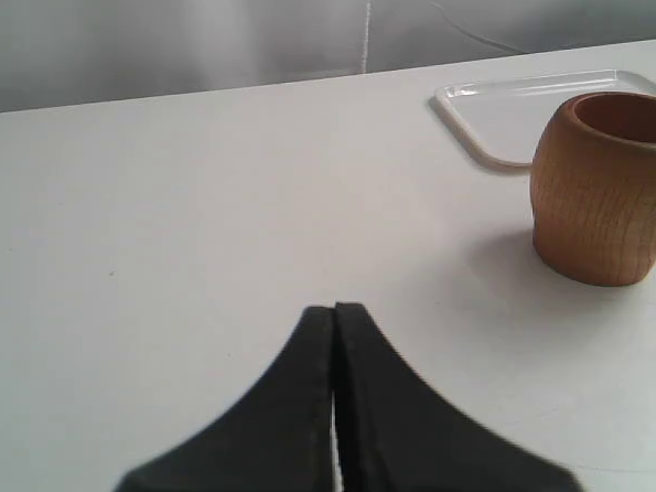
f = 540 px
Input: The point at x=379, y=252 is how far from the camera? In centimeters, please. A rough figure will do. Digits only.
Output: 41
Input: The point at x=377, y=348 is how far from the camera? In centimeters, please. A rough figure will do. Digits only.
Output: 10
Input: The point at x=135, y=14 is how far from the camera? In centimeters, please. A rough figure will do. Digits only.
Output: 61
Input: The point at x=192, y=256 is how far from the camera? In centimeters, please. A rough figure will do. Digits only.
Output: 43
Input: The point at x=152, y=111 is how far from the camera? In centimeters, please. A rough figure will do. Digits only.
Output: 61
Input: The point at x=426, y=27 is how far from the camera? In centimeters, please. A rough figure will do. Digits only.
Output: 68
